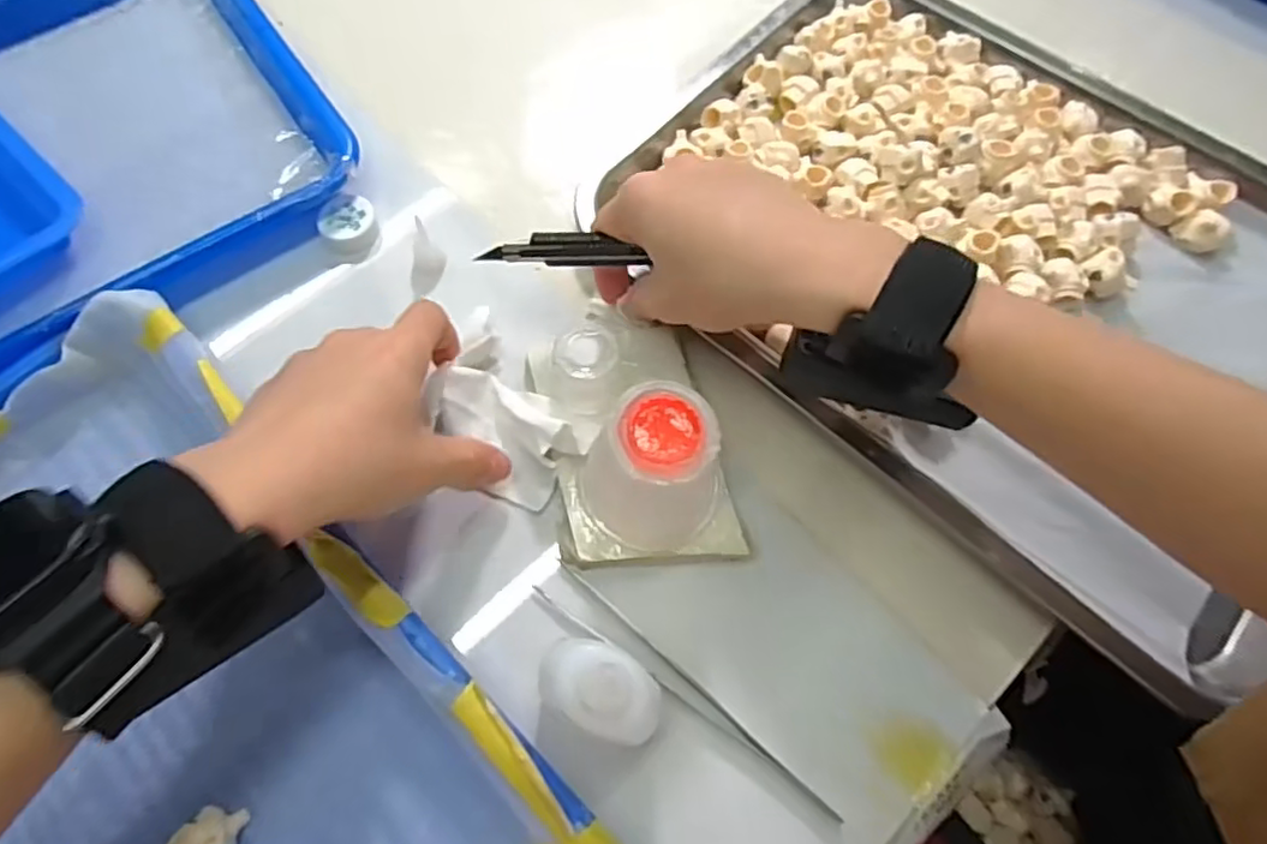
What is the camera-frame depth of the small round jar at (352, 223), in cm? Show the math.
Edges: (348, 193), (348, 261)
Real span parallel to the image plane ≈ 3.6 cm
Span in the image = 261 − 193 = 68 px
Focal length ≈ 730 px
Distance from the camera = focal length × real span / span in the image = 730 × 3.6 / 68 = 38.6 cm
